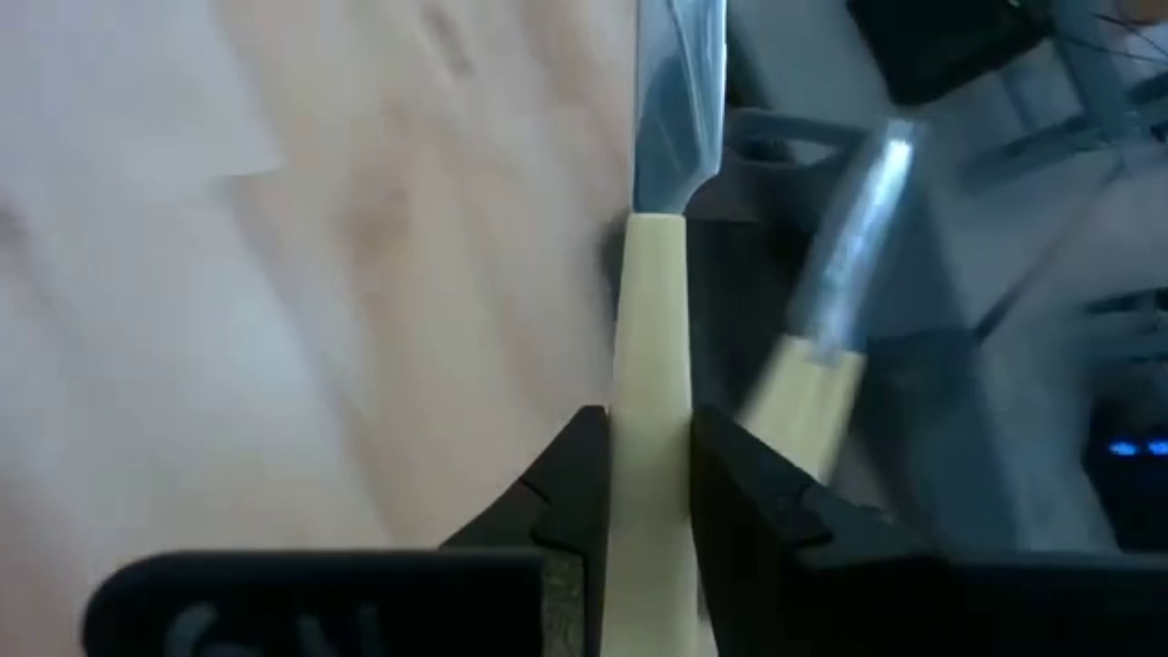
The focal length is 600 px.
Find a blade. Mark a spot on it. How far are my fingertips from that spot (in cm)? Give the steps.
Where the fingertips would meet: pixel (653, 430), depth ≈ 10.9 cm
Blade: pixel (676, 92), depth ≈ 10.2 cm
Ahead = object depth - fingertip depth = 10.2 - 10.9 = -0.7 cm
Right of the fingertips ≈ 0.3 cm
Down from the fingertips ≈ -6.0 cm
Straight-line distance = sqrt(ahead^2 + right^2 + down^2) = sqrt((-0.7)^2 + 0.3^2 + (-6.0)^2) = 6.0 cm
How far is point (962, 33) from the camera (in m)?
2.153
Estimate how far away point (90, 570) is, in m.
0.147
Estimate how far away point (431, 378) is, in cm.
20.7
